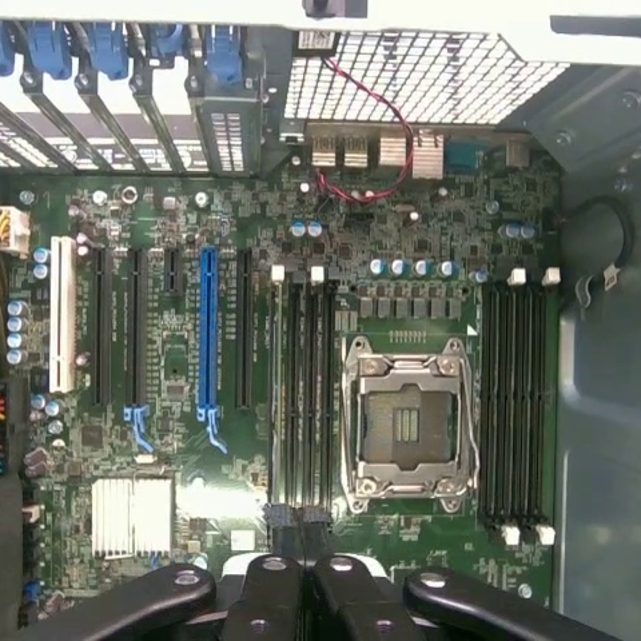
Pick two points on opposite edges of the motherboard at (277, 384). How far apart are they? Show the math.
True span ≈ 30.7 cm
Edges: (32, 390), (555, 378)
Span in the image = √((555 - 32)² + (390 - 378)²) = 523 px
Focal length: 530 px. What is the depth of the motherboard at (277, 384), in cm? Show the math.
Distance from the camera = focal length × true span / span in the image = 530 × 30.7 / 523 = 31.1 cm
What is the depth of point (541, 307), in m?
0.310
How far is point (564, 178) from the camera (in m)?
0.312
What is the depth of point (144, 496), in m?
0.299
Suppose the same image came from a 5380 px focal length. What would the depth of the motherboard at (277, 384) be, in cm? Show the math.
Distance from the camera = focal length × true span / span in the image = 5380 × 30.7 / 523 = 315.8 cm
